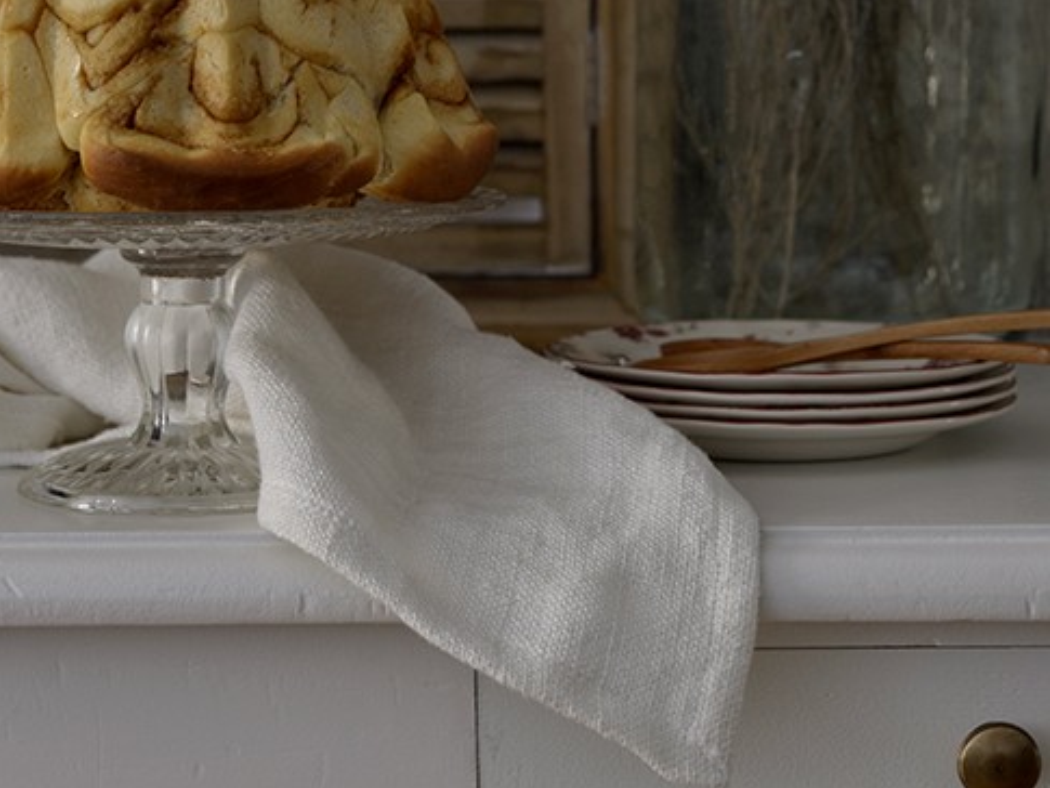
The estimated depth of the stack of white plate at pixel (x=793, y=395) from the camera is 1.48 m.
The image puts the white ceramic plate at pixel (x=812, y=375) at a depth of 1.49 m.
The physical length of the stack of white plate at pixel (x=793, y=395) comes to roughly 0.19 m.
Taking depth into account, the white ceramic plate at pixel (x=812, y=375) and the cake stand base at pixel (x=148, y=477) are 0.28 m apart.
